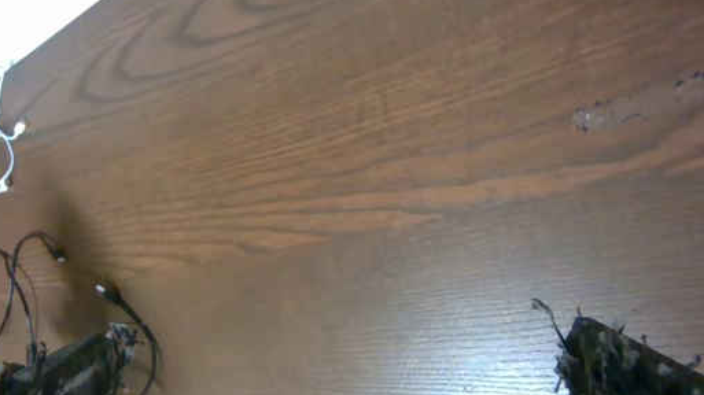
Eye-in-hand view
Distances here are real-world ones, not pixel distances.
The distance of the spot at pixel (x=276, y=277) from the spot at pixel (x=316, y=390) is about 0.107 meters.
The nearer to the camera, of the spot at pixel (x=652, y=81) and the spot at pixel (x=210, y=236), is the spot at pixel (x=652, y=81).
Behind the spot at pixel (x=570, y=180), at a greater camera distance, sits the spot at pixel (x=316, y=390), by 0.094 meters.
